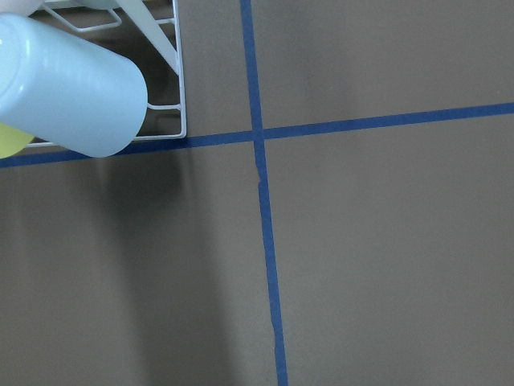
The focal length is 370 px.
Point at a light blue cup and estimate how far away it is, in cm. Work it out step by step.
Position in the image: (69, 97)
Edges: (43, 139), (82, 40)
Span in the image = sqrt((82 - 43)**2 + (139 - 40)**2) = 106 px
Real span ~ 6.4 cm
Distance = focal length * real span / span in the image = 370 * 6.4 / 106 = 22.3 cm
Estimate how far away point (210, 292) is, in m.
0.352
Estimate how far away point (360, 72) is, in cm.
34.2
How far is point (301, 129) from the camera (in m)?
0.344
